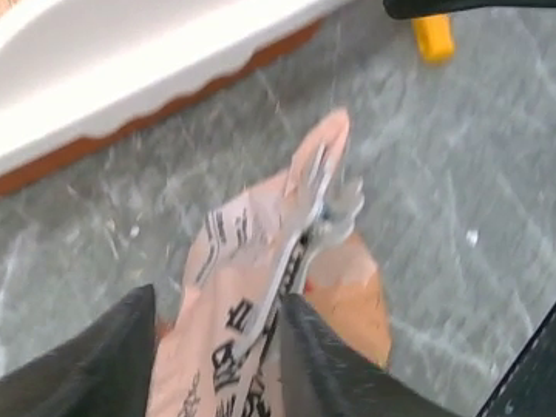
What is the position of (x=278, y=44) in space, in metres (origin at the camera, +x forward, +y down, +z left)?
(0.467, -0.125, 0.000)

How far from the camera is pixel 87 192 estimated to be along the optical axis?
430mm

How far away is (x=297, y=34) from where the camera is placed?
47.6 cm

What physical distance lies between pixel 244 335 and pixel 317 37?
0.33m

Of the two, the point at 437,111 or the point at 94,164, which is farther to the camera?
the point at 437,111

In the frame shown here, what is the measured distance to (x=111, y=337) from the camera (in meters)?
0.10

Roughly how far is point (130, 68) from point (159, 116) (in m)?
0.11

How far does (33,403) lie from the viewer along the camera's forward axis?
0.250ft

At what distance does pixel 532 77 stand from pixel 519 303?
0.20 meters

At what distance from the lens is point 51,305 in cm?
39.5

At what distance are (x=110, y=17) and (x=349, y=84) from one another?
0.742ft

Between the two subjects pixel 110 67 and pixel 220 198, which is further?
pixel 220 198

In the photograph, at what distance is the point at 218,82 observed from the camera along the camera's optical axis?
465mm

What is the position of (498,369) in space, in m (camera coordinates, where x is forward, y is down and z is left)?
(0.413, 0.109, -0.148)

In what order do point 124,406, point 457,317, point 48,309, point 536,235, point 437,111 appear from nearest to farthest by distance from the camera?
point 124,406 < point 48,309 < point 457,317 < point 536,235 < point 437,111

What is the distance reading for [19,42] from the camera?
0.29m

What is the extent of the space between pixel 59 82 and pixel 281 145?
18.4 centimetres

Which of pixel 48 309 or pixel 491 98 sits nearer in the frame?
pixel 48 309

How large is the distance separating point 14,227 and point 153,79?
15.9 centimetres

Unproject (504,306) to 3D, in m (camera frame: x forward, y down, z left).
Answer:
(0.431, 0.069, -0.158)

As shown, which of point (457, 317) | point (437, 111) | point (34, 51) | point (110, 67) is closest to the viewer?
point (34, 51)

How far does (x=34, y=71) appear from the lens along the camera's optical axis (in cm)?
31.2

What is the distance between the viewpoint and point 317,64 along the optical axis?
0.49 metres
